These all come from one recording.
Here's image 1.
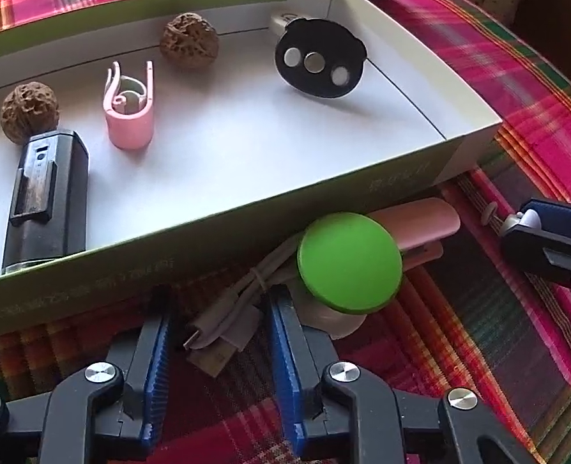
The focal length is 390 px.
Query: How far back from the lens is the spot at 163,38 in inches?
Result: 7.0 inches
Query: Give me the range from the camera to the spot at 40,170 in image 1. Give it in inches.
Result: 4.6 inches
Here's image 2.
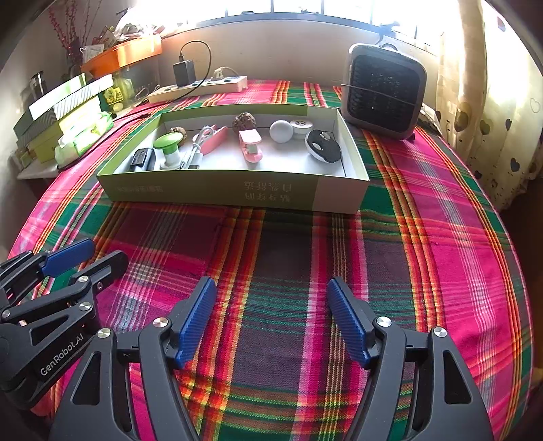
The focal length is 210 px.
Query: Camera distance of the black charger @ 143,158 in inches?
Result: 7.0 inches
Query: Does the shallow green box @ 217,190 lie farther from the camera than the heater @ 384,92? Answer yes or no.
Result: no
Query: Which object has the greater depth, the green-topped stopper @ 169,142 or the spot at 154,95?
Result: the spot at 154,95
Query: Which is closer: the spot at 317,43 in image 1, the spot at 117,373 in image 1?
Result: the spot at 117,373 in image 1
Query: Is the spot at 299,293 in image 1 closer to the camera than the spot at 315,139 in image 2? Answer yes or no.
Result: yes
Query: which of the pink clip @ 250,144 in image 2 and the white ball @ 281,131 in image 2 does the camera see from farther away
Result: the white ball
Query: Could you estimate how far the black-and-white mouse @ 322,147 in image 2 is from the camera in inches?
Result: 7.5 inches
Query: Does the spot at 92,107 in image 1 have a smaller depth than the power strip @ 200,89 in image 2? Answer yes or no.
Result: yes
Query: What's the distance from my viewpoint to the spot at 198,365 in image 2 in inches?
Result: 3.7 inches
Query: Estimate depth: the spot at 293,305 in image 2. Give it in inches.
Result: 4.6 inches
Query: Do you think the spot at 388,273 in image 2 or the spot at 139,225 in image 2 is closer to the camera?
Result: the spot at 388,273 in image 2
